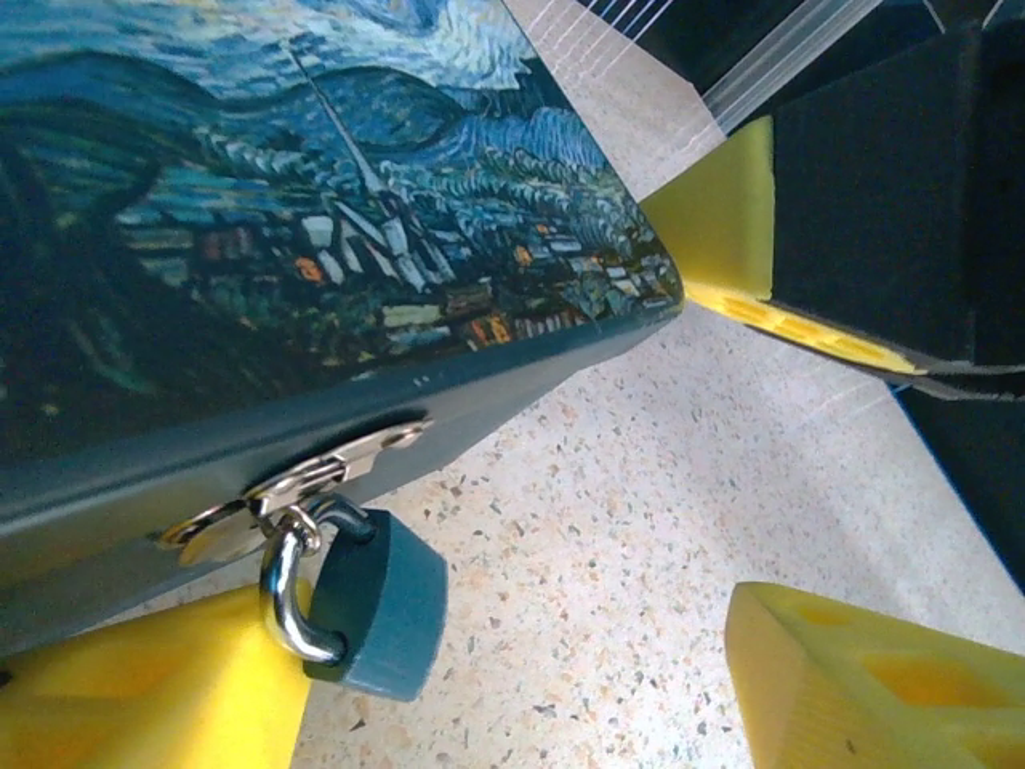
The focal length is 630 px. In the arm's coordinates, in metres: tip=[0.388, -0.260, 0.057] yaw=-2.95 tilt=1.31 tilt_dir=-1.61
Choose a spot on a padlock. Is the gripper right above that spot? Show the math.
Padlock: pixel (377, 601)
Spot straight below the gripper: (366, 684)
Gap right in the image ≈ -0.022 m
Gap up in the image ≈ -0.004 m
Image right, in the arm's axes = (cos(yaw), sin(yaw)) = (cos(-2.95), sin(-2.95)) = (-0.982, -0.190)
Image up, in the arm's axes = (-sin(yaw), cos(yaw)) = (0.190, -0.982)
Move = gap right · image right + gap up · image up = -0.022 · (-0.982, -0.190) + (-0.004) · (0.190, -0.982) = (0.021, 0.008) m
Goal = tip + move = (0.388, -0.260) + (0.021, 0.008) = (0.409, -0.252) m
Distance to move = √(0.021² + 0.008²) = 0.022 m
Lined up (within 0.02 m)? 0.022 ≥ 0.02, so no
